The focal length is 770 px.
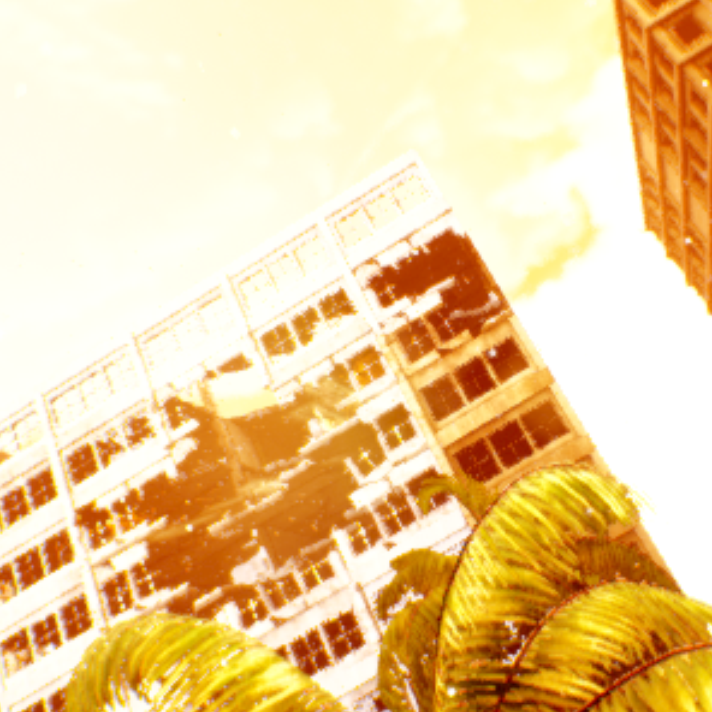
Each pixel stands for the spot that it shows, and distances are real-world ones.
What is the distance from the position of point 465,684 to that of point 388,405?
2512cm

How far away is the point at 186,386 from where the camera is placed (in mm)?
34399

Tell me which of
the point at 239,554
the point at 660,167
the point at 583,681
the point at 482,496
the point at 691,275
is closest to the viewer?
the point at 583,681

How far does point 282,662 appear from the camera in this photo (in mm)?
5195

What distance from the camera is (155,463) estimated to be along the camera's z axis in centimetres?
3373

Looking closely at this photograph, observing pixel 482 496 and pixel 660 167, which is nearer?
pixel 482 496

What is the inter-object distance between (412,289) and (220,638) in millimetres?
31909

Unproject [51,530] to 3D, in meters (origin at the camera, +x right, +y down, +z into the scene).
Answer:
(-12.40, 7.45, 34.73)

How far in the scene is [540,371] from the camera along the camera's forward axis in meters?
28.0

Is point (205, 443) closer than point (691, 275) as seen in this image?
Yes

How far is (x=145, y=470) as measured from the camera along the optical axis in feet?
111

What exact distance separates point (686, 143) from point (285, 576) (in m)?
31.6

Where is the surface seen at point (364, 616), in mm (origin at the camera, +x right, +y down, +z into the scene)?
(450, 9372, 27431)

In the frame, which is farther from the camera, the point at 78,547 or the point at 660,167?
the point at 660,167

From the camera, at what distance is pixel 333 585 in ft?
93.7

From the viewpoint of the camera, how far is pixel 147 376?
116 ft

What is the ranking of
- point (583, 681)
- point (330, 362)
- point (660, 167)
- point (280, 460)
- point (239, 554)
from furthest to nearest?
point (660, 167), point (280, 460), point (239, 554), point (330, 362), point (583, 681)

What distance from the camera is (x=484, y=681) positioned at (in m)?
5.05

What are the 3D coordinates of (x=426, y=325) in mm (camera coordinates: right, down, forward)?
(3011, -1136, 30801)

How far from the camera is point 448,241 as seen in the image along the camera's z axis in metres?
34.4

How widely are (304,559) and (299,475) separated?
396cm

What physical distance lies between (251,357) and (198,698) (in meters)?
28.7

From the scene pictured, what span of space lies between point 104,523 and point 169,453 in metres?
6.10
